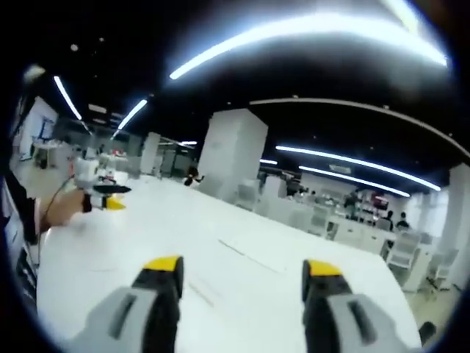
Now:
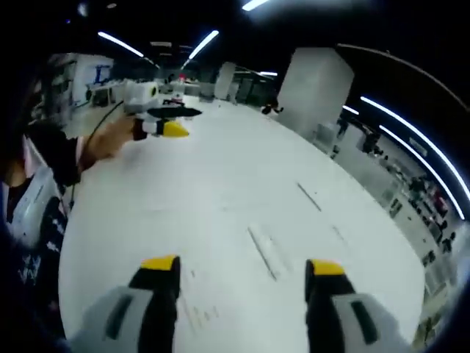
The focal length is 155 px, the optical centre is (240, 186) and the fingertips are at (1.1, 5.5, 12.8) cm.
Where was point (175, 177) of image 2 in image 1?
[121, 243]
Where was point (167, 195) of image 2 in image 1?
[117, 257]
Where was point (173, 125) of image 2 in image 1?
[113, 200]
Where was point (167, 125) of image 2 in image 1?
[109, 200]
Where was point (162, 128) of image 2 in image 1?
[105, 202]
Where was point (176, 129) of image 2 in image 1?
[116, 203]
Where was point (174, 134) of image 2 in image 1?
[114, 207]
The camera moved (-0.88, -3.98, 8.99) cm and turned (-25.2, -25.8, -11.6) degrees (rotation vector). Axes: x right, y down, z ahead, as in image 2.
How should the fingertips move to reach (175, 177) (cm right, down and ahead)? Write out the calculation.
In image 1: (121, 243)
Lens distortion: too large to triangulate
Depth ~ 31.1 cm
Right of the camera ~ -13.7 cm
Down from the camera ~ -1.9 cm
From the fingertips = (right, down, depth) - fingertips = (-13.7, -1.9, 31.1) - (1.1, 5.5, 12.8) = (-14.8, -7.4, 18.3) cm
Would the fingertips close on that exact spot? no
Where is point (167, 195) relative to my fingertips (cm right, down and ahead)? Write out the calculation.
In image 1: (117, 257)
Lens distortion: too large to triangulate
Depth ~ 26.4 cm
Right of the camera ~ -13.4 cm
Down from the camera ~ 1.7 cm
From the fingertips = (right, down, depth) - fingertips = (-13.4, 1.7, 26.4) - (1.1, 5.5, 12.8) = (-14.5, -3.8, 13.6) cm
Would the fingertips close on that exact spot? no
